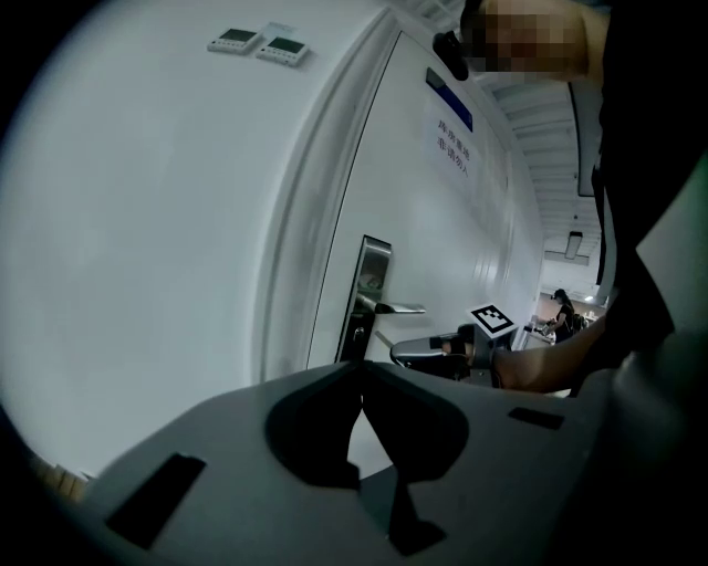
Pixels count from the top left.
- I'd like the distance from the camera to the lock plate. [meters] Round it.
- about 0.34 m
